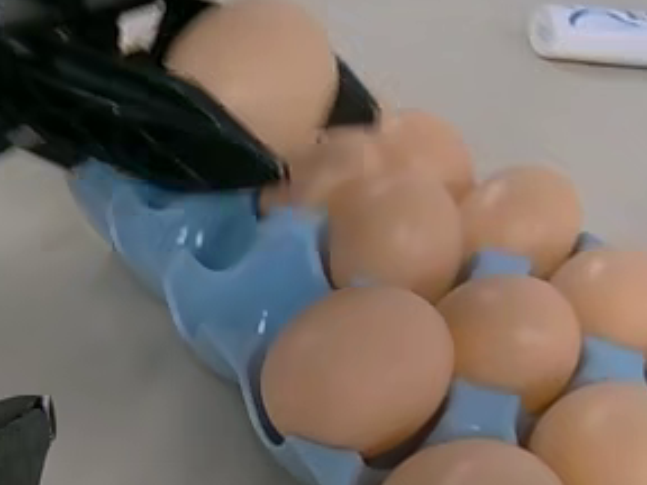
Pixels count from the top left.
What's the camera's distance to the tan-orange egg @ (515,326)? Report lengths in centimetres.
22.7 cm from the camera.

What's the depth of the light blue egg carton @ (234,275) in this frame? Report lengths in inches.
9.3 in from the camera.

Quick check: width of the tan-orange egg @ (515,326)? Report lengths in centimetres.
3.8 cm or so.

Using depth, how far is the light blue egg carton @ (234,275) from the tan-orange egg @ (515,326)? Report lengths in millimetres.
That's roughly 75 mm.

